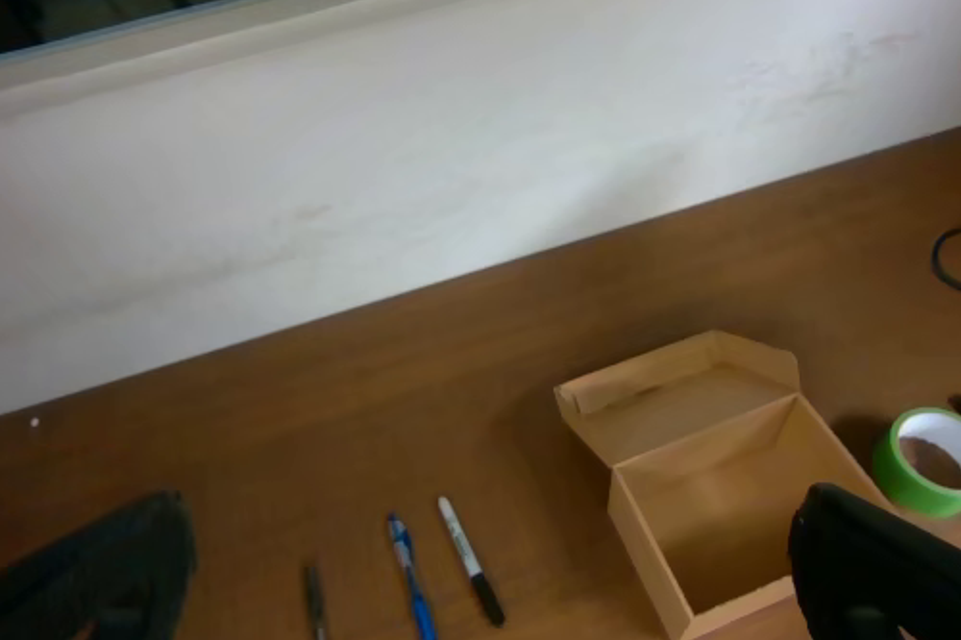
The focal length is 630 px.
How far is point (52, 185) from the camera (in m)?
0.586
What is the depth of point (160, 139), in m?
0.586
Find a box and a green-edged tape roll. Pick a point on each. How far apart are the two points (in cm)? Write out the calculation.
Box: at (694, 416), depth ≈ 59.4 cm
Green-edged tape roll: at (936, 425), depth ≈ 60.8 cm
Gap in the image plane ≈ 24.4 cm
Depth gap = 60.8 - 59.4 = 1.4 cm
Distance = √(gap in the image plane² + depth gap²) = √(24.4² + 1.4²) = 24.4 cm
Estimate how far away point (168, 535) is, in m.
0.089
